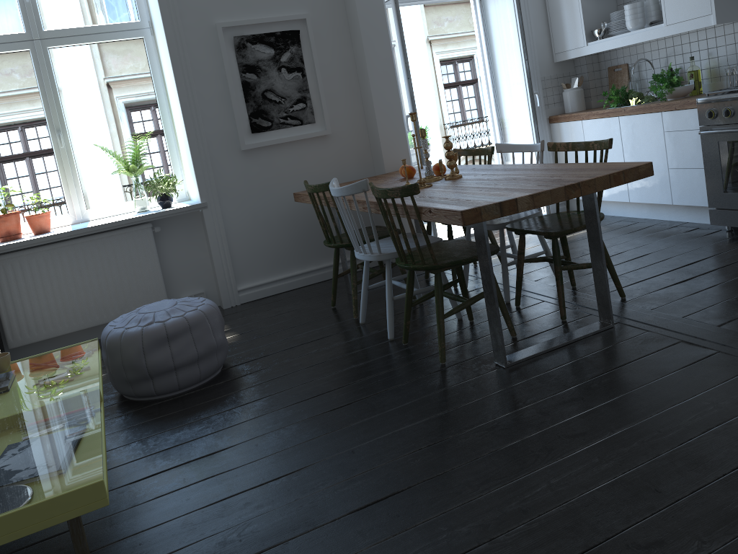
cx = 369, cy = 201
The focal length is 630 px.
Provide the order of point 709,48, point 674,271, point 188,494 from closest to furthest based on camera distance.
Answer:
point 188,494 < point 674,271 < point 709,48

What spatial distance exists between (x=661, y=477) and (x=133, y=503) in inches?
65.8

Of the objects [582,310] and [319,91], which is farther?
[319,91]

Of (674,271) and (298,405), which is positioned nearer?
(298,405)

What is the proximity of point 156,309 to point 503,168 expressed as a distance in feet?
6.68

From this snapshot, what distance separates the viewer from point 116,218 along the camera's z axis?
4343mm

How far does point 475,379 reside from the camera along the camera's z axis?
2616 mm

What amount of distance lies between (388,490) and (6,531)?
3.35ft

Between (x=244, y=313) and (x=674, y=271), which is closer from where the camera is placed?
(x=674, y=271)

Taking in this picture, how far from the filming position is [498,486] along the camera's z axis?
73.5 inches

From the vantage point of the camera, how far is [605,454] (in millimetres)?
1928

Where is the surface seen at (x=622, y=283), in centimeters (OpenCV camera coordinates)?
(140, 45, 350)

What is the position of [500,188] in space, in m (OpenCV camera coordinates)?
(0.60, -0.06, 2.89)

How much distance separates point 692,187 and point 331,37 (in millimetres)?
2782

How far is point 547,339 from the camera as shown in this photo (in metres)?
2.90

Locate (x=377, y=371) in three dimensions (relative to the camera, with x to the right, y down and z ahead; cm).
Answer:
(4, 77, 288)

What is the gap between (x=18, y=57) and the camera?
4356 millimetres

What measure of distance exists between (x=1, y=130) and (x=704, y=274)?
4.50 m

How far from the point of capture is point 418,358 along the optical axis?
9.70ft

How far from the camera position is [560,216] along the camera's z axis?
11.1ft

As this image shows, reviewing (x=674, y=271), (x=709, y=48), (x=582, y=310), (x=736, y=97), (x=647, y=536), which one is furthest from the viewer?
(x=709, y=48)

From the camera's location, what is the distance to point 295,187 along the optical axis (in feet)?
15.4

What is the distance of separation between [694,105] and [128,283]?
13.0ft
